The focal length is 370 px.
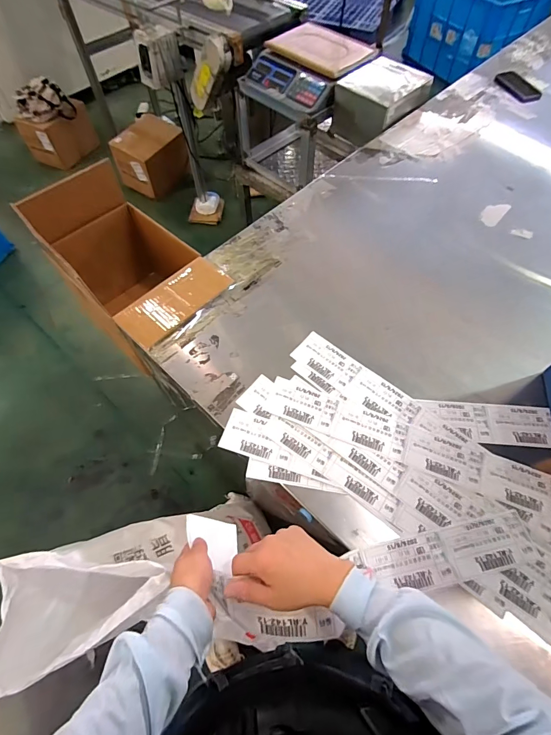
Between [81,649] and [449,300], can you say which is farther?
[449,300]

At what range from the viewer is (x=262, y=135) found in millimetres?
2063

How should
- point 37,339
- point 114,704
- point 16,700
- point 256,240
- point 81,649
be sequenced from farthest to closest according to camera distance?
point 37,339 > point 16,700 > point 256,240 > point 81,649 > point 114,704

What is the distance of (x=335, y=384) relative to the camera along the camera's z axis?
0.713 meters

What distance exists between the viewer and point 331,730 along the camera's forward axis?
1.069 ft

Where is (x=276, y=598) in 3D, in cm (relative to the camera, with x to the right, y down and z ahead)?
(0.1, 24.7, 39.5)

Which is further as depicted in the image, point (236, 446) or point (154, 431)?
point (154, 431)

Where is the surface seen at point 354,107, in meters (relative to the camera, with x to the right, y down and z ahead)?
(0.244, -0.801, 1.139)

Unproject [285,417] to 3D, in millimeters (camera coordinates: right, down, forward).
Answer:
(18, 92, 675)

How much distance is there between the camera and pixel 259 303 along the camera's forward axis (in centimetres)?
81.6

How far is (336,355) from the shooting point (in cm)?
74.8

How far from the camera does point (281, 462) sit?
639 millimetres

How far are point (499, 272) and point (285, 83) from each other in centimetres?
93.6

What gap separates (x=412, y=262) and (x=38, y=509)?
161.0cm

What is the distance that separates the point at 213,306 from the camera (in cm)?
81.3

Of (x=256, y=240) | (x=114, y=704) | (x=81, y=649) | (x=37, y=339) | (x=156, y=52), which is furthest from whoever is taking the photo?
(x=37, y=339)

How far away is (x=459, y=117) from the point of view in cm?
115.7

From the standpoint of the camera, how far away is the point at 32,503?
1.460m

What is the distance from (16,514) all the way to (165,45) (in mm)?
1874

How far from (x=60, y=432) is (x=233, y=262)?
1.208 m

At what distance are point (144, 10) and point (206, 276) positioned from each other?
1.310 m

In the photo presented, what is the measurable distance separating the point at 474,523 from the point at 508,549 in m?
0.056

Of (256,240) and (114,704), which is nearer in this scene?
(114,704)
